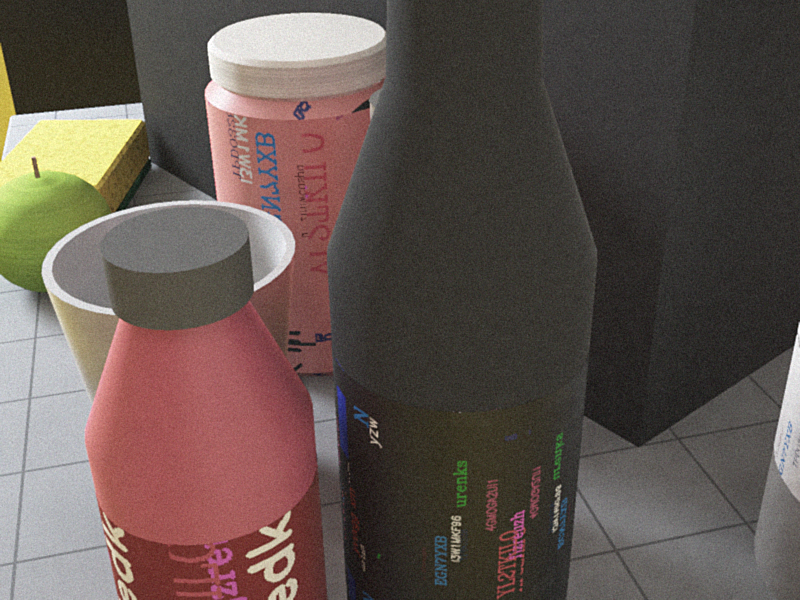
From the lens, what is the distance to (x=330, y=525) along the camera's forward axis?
350mm

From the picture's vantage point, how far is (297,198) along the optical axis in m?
0.381

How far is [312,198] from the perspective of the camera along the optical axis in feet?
1.250

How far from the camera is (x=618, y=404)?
385 millimetres

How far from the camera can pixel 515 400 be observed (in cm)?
21.4

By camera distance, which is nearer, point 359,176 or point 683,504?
point 359,176

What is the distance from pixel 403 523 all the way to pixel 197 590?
4.8 centimetres

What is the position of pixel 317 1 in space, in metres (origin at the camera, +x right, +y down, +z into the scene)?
(-0.036, -0.130, 0.445)

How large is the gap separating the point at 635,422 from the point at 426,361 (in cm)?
19.4

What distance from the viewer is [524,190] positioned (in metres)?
0.200

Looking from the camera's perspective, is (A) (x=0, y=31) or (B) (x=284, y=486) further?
(A) (x=0, y=31)

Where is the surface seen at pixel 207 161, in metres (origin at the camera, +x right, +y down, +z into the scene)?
(-0.109, -0.078, 0.577)

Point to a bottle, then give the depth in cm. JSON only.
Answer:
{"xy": [200, 423], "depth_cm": 20.8}

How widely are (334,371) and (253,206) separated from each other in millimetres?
165

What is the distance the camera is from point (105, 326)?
11.80 inches

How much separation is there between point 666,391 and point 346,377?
0.192 metres

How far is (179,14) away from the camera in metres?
0.544

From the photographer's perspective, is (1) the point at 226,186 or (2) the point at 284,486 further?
(1) the point at 226,186
